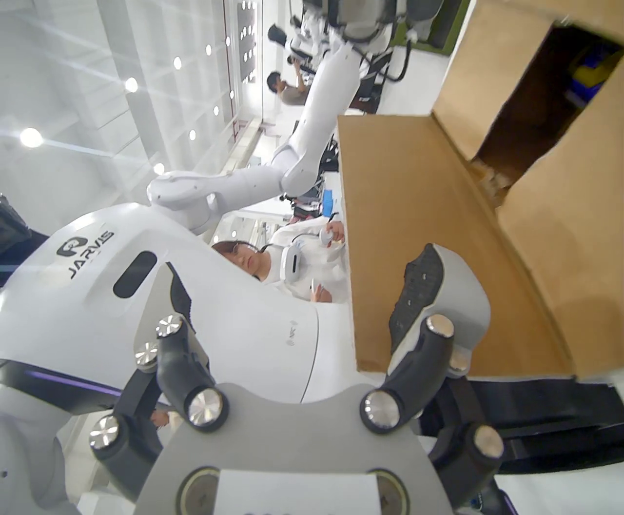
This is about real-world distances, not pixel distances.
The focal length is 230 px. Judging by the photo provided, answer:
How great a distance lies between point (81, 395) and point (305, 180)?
51.8 centimetres

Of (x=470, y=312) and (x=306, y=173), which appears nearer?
(x=470, y=312)

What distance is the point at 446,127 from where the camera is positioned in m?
0.242

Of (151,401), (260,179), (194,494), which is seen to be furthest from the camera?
(260,179)

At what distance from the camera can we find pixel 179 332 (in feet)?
0.254

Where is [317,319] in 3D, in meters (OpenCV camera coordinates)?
(0.019, 0.121, 0.386)

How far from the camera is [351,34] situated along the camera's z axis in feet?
0.971

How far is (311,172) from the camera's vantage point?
0.541 metres

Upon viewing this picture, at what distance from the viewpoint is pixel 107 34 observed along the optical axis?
3.208m

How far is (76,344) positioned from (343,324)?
342mm

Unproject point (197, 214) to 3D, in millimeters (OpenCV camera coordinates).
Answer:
(-231, -66, 493)

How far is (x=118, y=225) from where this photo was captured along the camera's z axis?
11.77 inches

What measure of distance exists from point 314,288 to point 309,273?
0.081 metres

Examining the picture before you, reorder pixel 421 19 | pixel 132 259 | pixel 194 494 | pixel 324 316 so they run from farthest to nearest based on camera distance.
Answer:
pixel 324 316 → pixel 132 259 → pixel 421 19 → pixel 194 494

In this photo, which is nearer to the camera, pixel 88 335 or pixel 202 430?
pixel 202 430

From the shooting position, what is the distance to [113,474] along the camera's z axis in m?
0.051

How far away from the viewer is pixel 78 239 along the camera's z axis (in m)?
0.269

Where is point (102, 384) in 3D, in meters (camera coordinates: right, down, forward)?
(-0.227, 0.155, 0.241)

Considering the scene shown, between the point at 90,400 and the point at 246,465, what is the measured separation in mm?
343

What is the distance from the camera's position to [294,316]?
373mm

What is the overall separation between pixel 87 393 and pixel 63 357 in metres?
0.056

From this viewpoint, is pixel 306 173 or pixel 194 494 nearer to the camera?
pixel 194 494

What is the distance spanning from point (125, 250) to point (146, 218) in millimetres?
64
